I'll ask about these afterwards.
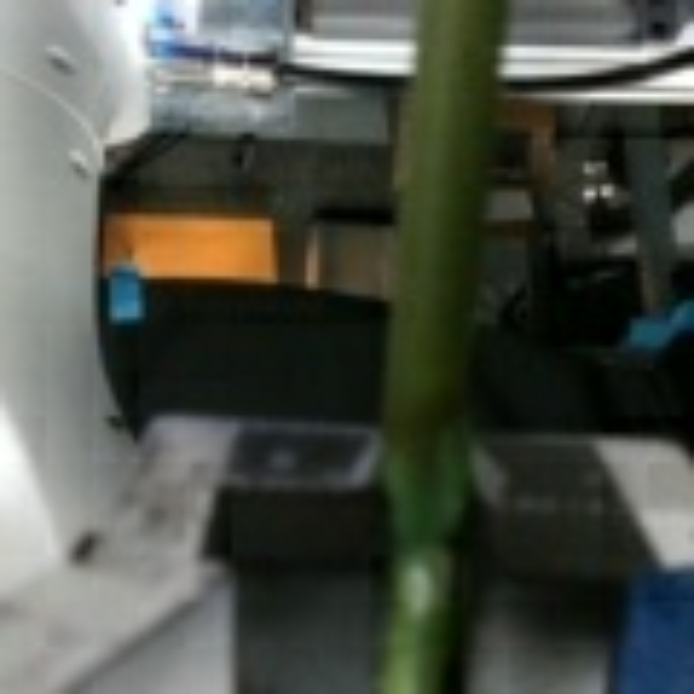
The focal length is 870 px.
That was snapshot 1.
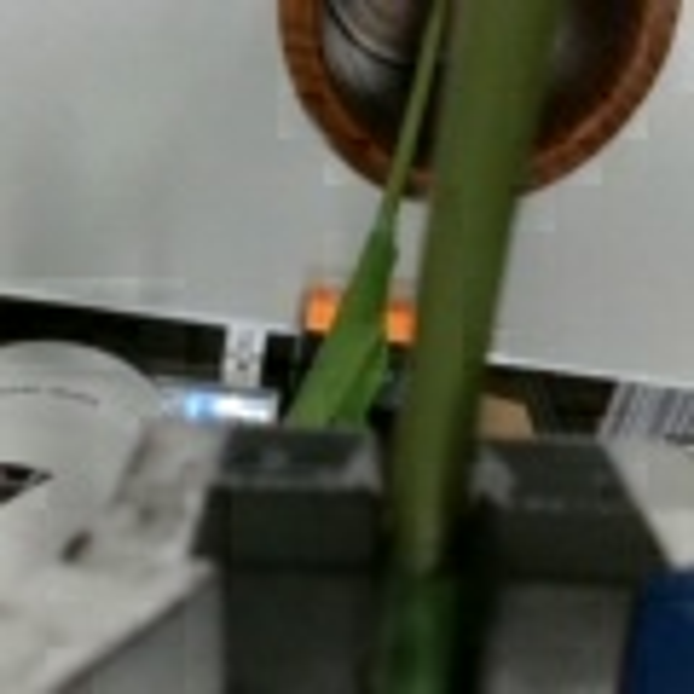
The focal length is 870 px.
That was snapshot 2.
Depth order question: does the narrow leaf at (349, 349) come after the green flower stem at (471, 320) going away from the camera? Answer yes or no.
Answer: yes
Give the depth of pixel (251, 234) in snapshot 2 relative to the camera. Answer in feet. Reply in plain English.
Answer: Along the camera's viewing axis, pixel (251, 234) in snapshot 2 is 1.2 feet out.
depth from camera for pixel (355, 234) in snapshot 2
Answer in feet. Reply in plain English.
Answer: The distance between the lens and pixel (355, 234) in snapshot 2 is 1.2 feet.
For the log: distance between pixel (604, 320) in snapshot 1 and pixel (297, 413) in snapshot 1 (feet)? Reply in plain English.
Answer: The estimated distance from pixel (297, 413) in snapshot 1 to pixel (604, 320) in snapshot 1 is 3.1 feet.
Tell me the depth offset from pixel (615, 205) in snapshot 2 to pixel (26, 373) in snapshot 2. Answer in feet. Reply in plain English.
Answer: From the viewpoint, pixel (26, 373) in snapshot 2 is farther than pixel (615, 205) in snapshot 2 by approximately 0.4 feet.
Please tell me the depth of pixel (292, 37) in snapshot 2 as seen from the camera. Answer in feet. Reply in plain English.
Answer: Measured from the camera, pixel (292, 37) in snapshot 2 is 0.6 feet away.
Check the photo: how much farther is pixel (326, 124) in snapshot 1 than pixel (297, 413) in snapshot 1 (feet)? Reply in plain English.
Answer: The depth of pixel (326, 124) in snapshot 1 exceeds that of pixel (297, 413) in snapshot 1 by 1.9 feet.
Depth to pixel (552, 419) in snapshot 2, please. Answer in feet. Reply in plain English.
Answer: The distance between the lens and pixel (552, 419) in snapshot 2 is 3.1 feet.
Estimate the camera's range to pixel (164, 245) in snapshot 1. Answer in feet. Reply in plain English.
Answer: The depth at pixel (164, 245) in snapshot 1 is 7.0 feet.
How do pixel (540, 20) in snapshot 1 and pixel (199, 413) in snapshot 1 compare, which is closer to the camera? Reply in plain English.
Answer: Checking pixel (540, 20) in snapshot 1 against pixel (199, 413) in snapshot 1, the one with less depth is pixel (540, 20) in snapshot 1.
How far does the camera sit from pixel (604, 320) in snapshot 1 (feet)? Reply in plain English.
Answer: Along the camera's viewing axis, pixel (604, 320) in snapshot 1 is 5.8 feet out.
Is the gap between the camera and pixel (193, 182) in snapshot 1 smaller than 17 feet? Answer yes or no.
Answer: yes
